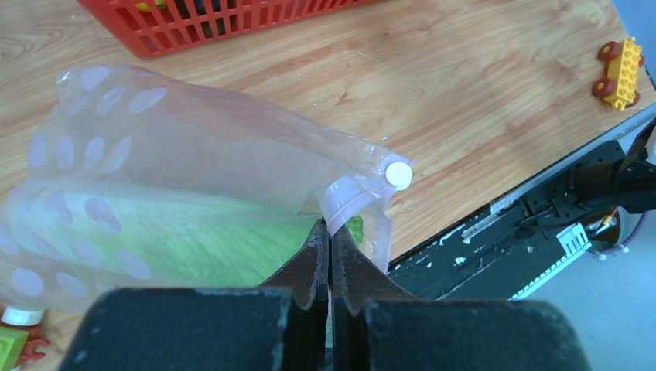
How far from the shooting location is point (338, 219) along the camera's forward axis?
0.127 metres

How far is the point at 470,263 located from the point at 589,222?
217 millimetres

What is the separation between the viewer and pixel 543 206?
0.458 metres

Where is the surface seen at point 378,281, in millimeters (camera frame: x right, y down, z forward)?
(11, 23, 83)

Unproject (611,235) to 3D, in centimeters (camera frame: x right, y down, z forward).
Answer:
(41.5, 7.0, 49.4)

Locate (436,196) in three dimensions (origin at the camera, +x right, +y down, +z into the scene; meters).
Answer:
(0.131, 0.010, 0.428)

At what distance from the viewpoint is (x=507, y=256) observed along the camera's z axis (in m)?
0.441

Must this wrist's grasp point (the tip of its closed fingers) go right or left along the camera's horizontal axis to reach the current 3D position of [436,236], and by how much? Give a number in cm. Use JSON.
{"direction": "right", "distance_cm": 13.2}

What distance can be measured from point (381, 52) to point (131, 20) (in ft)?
0.917

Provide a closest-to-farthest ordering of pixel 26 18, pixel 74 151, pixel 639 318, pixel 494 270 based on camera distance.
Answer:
pixel 74 151 < pixel 26 18 < pixel 494 270 < pixel 639 318

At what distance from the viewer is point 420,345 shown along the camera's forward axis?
0.103ft

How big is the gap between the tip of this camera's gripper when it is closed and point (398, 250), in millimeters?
276

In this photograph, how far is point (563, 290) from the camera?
45.8 cm

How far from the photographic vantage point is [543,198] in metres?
0.459

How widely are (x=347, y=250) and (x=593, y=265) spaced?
20.80 inches

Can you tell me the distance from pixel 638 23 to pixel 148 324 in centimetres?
82.5

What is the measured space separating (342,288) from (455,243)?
1.262ft

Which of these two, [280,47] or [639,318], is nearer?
[280,47]

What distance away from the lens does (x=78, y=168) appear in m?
0.302

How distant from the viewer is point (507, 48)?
0.481 metres

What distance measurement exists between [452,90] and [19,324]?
1.729ft

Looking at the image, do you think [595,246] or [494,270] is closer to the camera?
[494,270]

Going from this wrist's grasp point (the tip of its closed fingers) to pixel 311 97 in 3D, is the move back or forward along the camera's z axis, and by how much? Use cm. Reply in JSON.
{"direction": "forward", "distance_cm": 25.2}

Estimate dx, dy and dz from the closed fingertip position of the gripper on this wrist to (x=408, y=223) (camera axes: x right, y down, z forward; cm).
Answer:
(9.3, 2.6, 26.5)

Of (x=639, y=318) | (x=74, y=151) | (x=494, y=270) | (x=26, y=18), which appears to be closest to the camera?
(x=74, y=151)

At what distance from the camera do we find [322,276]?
0.293 ft
